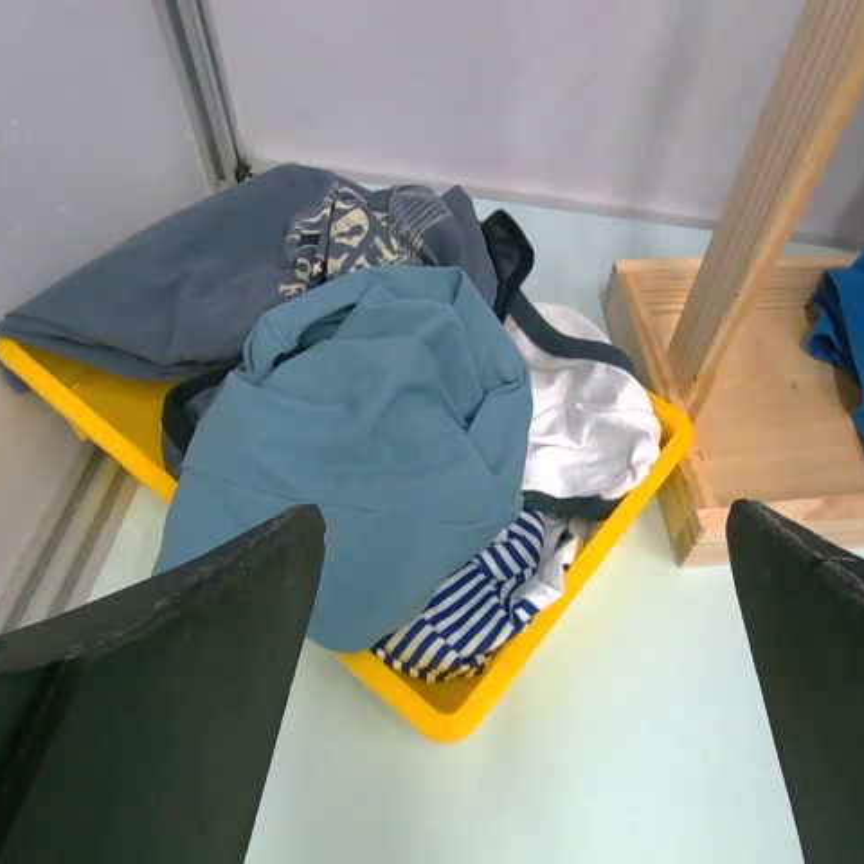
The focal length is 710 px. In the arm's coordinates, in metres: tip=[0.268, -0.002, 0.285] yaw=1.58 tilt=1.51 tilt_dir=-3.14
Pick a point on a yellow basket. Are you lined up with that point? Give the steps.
Yellow basket: at (116, 413)
Where the gripper would land if lowered vertically: (477, 778)
Offset right in the picture ≈ -0.233 m
Offset up in the picture ≈ 0.193 m
Picture right, in the arm's axes = (cos(yaw), sin(yaw)) = (cos(1.58), sin(1.58)) = (-0.009, 1.000)
Picture up, in the arm's axes = (-sin(yaw), cos(yaw)) = (-1.000, -0.009)
Move = offset right · picture right + offset up · picture up = -0.233 · (-0.009, 1.000) + 0.193 · (-1.000, -0.009) = (-0.191, -0.235) m
Goal = tip + move = (0.268, -0.002) + (-0.191, -0.235) = (0.077, -0.237) m
Length of the move = √((-0.191)² + (-0.235)²) = 0.303 m
Lined up (within 0.02 m)? 0.303 ≥ 0.02, so no
